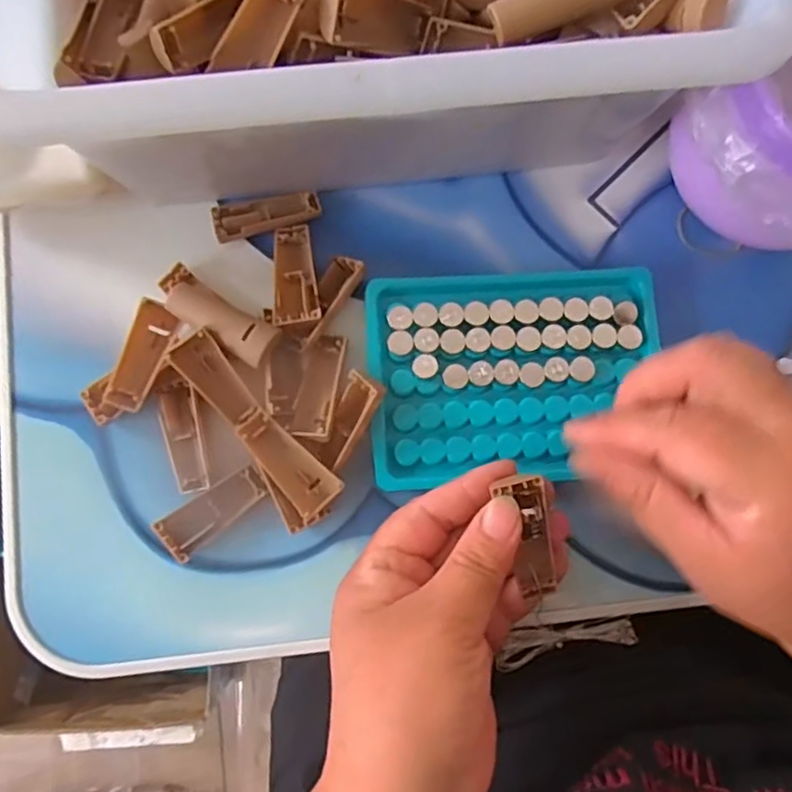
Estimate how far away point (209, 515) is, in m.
0.28
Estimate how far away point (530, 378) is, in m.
0.29
